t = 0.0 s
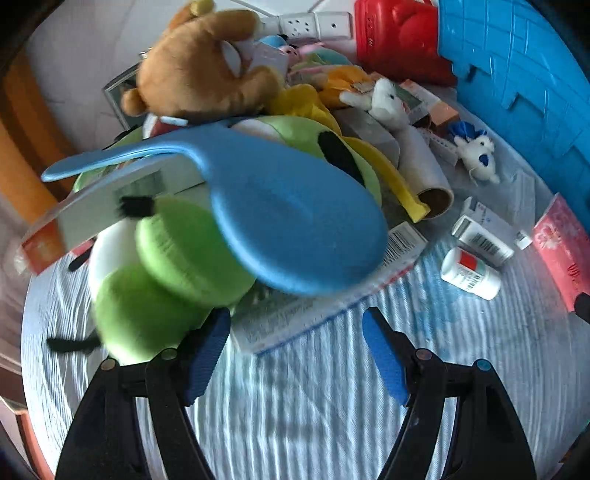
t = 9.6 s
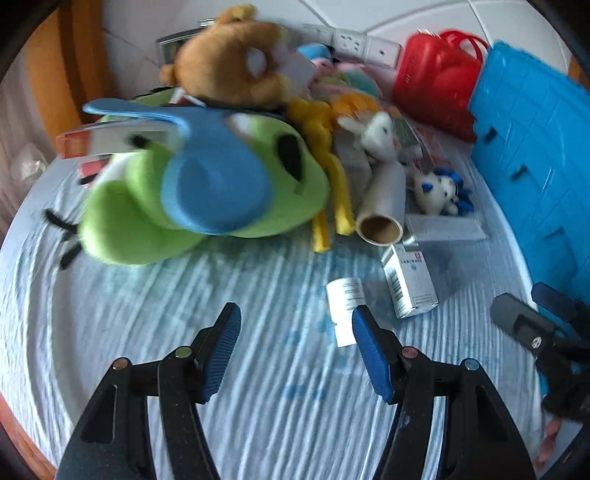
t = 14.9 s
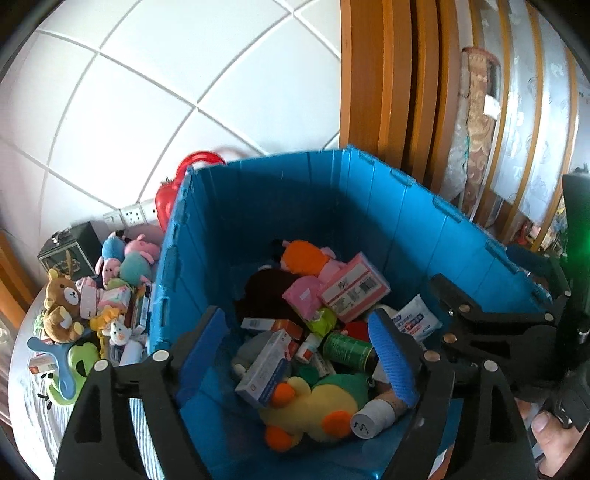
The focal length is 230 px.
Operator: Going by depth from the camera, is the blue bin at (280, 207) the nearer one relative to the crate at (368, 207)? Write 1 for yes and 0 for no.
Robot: 0
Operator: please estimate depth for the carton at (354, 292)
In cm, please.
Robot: About 40.8 centimetres
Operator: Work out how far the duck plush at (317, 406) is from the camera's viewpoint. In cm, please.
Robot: About 25.5 centimetres
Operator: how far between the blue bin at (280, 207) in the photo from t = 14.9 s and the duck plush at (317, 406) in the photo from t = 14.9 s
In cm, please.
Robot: About 46.2 centimetres
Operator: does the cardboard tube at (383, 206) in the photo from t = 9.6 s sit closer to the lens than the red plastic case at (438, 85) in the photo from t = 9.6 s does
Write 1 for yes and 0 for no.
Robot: 1
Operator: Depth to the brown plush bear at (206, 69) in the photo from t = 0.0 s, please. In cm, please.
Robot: About 11.4 centimetres
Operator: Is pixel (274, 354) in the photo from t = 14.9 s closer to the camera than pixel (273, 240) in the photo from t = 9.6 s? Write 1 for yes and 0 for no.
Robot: 0
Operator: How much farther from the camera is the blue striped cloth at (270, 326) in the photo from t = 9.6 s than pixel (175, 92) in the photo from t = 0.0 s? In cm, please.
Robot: 6.2 centimetres
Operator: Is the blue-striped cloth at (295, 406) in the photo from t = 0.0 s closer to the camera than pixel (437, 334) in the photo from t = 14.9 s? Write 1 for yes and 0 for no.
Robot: 1
